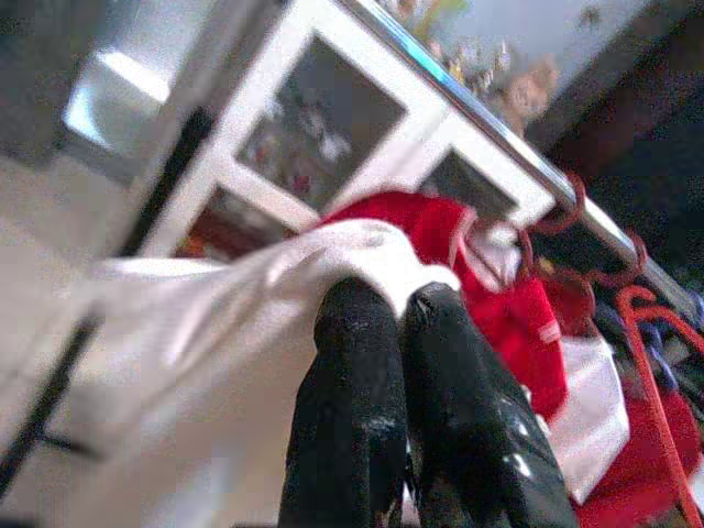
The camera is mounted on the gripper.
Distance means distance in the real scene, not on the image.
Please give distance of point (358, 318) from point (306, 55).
About 887 mm
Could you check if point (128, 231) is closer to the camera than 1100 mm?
Yes
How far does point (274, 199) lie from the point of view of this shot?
About 1015 mm
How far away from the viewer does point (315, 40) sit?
About 837 mm
